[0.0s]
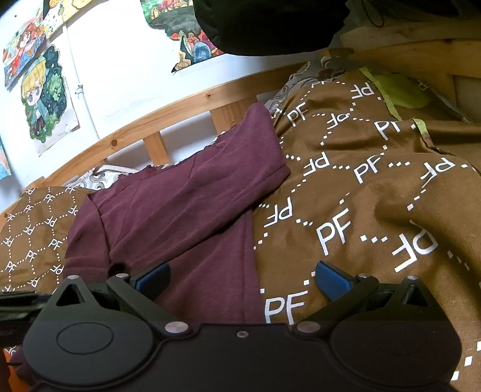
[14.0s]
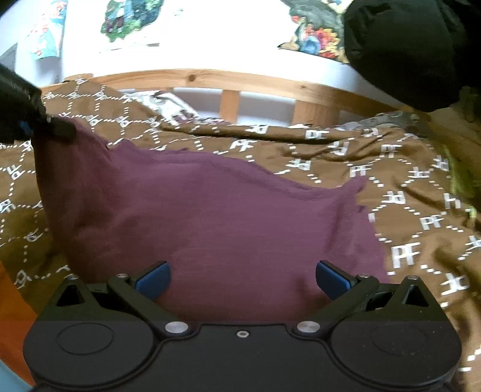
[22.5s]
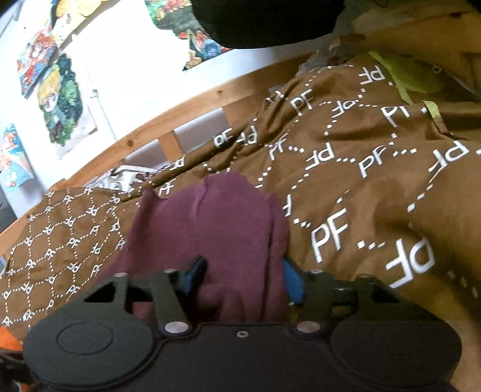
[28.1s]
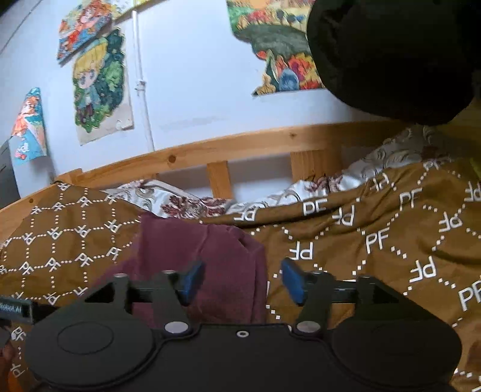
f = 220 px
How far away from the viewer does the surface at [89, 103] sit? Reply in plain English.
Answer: It's about 21.6 inches away.
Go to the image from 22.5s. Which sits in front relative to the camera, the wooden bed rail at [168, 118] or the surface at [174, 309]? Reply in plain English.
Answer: It's the surface at [174, 309].
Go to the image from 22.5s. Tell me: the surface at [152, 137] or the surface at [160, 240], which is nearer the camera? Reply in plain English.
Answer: The surface at [160, 240] is closest.
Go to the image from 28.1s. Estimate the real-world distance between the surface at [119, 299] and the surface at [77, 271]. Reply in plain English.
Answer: 15.1 inches
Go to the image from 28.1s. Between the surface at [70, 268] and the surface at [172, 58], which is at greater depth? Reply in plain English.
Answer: The surface at [172, 58], it's more distant.
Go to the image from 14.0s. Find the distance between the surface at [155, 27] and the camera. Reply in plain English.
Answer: 18.7 inches from the camera.
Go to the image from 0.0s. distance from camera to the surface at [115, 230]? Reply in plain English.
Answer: Close to 12.9 inches.
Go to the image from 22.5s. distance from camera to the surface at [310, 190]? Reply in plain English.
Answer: Somewhere near 7.9 inches.
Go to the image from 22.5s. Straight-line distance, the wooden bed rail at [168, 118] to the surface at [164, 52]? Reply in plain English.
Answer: About 8.2 inches.
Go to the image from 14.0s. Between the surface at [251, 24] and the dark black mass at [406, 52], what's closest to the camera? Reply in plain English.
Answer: The dark black mass at [406, 52], I think.
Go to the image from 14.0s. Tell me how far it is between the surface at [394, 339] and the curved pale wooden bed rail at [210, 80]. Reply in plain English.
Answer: Just about 23.4 inches.
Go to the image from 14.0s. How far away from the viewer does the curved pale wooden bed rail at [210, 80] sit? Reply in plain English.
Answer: Around 19.7 inches.
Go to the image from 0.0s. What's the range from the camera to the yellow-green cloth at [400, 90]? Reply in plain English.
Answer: 8.8 inches or so.
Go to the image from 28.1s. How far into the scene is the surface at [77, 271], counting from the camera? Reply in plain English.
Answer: About 12.9 inches from the camera.
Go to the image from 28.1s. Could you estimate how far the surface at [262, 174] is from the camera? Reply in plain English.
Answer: The camera is 20.8 inches from the surface at [262, 174].
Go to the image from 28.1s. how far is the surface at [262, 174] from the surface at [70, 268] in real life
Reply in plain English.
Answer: Straight line: 18.3 inches.
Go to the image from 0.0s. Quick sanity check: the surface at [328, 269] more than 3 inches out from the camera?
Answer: yes
